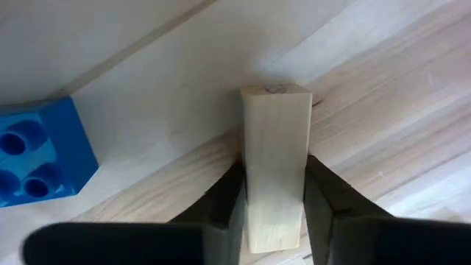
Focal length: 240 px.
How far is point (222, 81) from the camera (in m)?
0.095
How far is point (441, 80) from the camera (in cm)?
10.8
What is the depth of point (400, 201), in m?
0.133
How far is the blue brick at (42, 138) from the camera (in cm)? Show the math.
Actual size ≈ 3.5 cm
Edge pixels: (37, 101), (51, 199)
Apparent size = √((51 - 37)² + (199 - 101)²) = 99 px
Distance from the camera = focal length × actual size / apparent size = 240 × 3.5 / 99 = 8.5 cm
